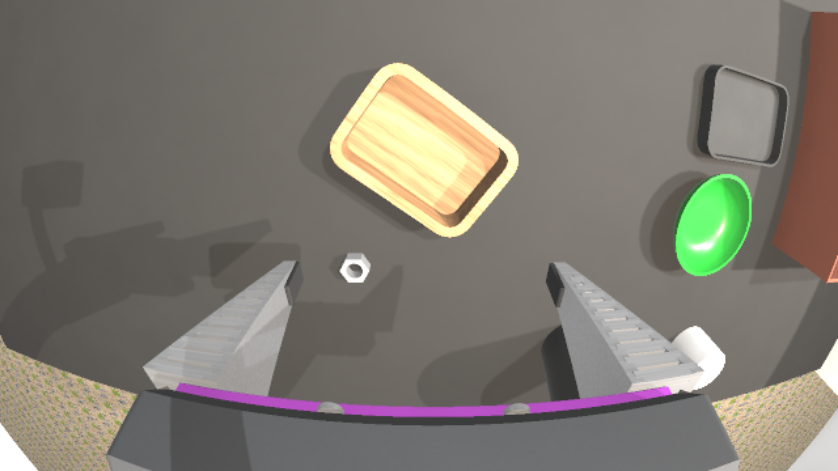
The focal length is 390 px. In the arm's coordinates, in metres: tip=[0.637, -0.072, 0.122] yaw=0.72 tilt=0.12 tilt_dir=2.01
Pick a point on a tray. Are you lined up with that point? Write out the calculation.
Tray: pixel (423, 151)
Where the gripper would land: (418, 169)
Offset right in the picture ≈ 0.003 m
Offset up in the picture ≈ 0.013 m
Picture right, in the arm's axes = (cos(yaw), sin(yaw)) = (cos(0.72), sin(0.72)) = (0.752, 0.659)
Picture up, in the arm's axes = (-sin(yaw), cos(yaw)) = (-0.659, 0.752)
Move = offset right * picture right + offset up * picture up = 0.003 * (0.752, 0.659) + 0.013 * (-0.659, 0.752) = (-0.006, 0.012) m
New position = tip + move = (0.637, -0.072) + (-0.006, 0.012) = (0.631, -0.060) m
Distance to move = sqrt((-0.006)^2 + 0.012^2) = 0.013 m
Lined up (within 0.02 m)? 0.013 < 0.02, so yes
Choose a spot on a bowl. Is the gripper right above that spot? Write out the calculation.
Bowl: pixel (711, 224)
Where the gripper would land: (418, 169)
Offset right in the picture ≈ 0.262 m
Offset up in the picture ≈ -0.040 m
Picture right, in the arm's axes = (cos(yaw), sin(yaw)) = (cos(0.72), sin(0.72)) = (0.752, 0.659)
Picture up, in the arm's axes = (-sin(yaw), cos(yaw)) = (-0.659, 0.752)
Move = offset right * picture right + offset up * picture up = 0.262 * (0.752, 0.659) + (-0.040) * (-0.659, 0.752) = (0.223, 0.143) m
New position = tip + move = (0.637, -0.072) + (0.223, 0.143) = (0.860, 0.071) m
Distance to move = sqrt(0.223^2 + 0.143^2) = 0.265 m
Lined up (within 0.02 m)? 0.265 >= 0.02, so no
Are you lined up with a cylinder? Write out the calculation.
Cylinder: pixel (701, 353)
Where the gripper would land: (418, 169)
Offset right in the picture ≈ 0.274 m
Offset up in the picture ≈ -0.162 m
Picture right, in the arm's axes = (cos(yaw), sin(yaw)) = (cos(0.72), sin(0.72)) = (0.752, 0.659)
Picture up, in the arm's axes = (-sin(yaw), cos(yaw)) = (-0.659, 0.752)
Move = offset right * picture right + offset up * picture up = 0.274 * (0.752, 0.659) + (-0.162) * (-0.659, 0.752) = (0.313, 0.059) m
New position = tip + move = (0.637, -0.072) + (0.313, 0.059) = (0.950, -0.013) m
Distance to move = sqrt(0.313^2 + 0.059^2) = 0.319 m
Lined up (within 0.02 m)? 0.319 >= 0.02, so no
